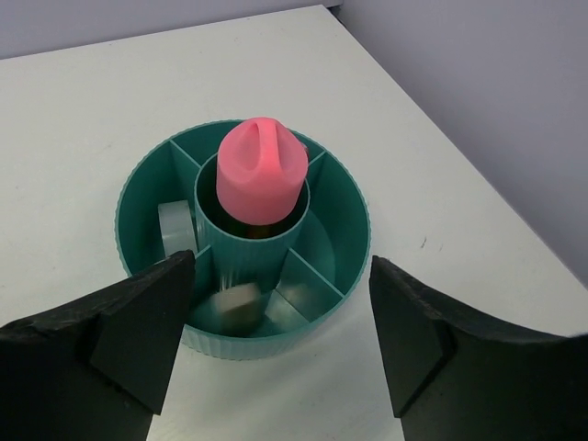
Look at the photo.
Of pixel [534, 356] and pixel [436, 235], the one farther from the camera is pixel [436, 235].
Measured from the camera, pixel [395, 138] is 403mm away.
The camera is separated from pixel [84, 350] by 75mm.
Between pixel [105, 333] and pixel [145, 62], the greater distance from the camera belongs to pixel [145, 62].
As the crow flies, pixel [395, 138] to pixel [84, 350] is 384mm.
